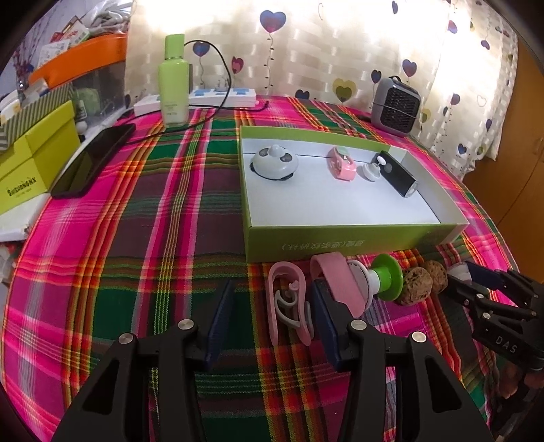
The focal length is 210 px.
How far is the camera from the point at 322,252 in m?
0.138

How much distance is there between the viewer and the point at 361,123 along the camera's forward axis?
39.2 centimetres

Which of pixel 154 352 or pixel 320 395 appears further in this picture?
pixel 320 395

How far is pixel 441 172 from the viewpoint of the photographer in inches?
12.55

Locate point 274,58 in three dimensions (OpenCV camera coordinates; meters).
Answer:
(0.007, -0.422, 0.386)

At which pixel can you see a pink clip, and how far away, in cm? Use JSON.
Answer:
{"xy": [288, 303], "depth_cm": 11.6}

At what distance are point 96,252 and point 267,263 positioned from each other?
13.8 cm

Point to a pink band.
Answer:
(334, 282)

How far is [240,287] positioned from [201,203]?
82 millimetres

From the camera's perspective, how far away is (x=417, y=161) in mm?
227

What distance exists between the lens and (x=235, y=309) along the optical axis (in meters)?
0.118

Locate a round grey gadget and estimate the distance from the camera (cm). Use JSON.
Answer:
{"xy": [273, 163], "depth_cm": 19.2}

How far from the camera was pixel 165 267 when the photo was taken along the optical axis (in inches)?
5.02

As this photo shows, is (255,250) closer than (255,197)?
Yes

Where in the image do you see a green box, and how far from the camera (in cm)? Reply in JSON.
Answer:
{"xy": [339, 243], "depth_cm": 13.4}

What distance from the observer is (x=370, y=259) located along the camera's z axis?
15.1cm

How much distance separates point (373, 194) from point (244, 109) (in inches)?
10.15

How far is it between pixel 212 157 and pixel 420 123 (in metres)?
0.673

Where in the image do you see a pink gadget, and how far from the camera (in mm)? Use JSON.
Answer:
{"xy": [341, 163], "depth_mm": 203}

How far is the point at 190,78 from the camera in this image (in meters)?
0.307

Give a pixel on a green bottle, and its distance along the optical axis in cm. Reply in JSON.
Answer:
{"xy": [173, 82], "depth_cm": 21.6}

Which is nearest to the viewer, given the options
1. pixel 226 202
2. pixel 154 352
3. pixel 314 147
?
pixel 154 352

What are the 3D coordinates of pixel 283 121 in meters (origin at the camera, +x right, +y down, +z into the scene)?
(0.019, -0.181, 0.312)
